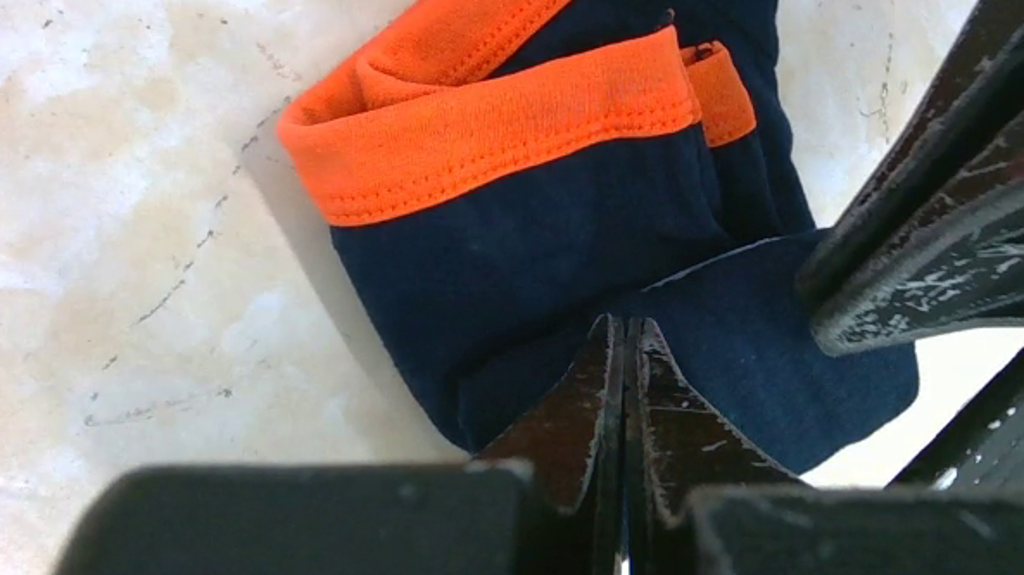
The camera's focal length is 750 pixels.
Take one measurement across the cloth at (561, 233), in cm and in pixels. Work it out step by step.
True span: about 10.0 cm
Edge pixels: (377, 325), (787, 121)
Apparent span = sqrt((787 - 377)^2 + (325 - 121)^2) = 458 px
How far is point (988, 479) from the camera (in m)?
0.23
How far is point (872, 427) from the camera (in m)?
0.17
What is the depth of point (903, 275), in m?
0.12
